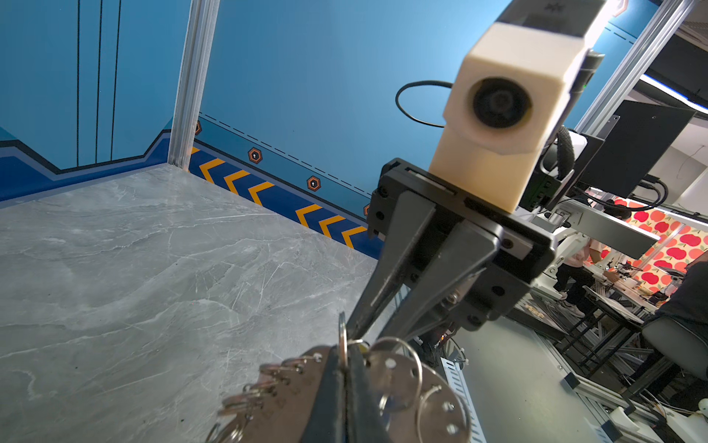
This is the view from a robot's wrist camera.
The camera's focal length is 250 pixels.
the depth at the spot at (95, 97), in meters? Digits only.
0.491
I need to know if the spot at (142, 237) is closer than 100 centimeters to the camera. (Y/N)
Y.
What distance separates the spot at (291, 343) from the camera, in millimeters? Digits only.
400
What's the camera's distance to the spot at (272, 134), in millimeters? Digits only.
740
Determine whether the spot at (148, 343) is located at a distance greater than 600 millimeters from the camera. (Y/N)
N.
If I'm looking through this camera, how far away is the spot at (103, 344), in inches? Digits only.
11.5
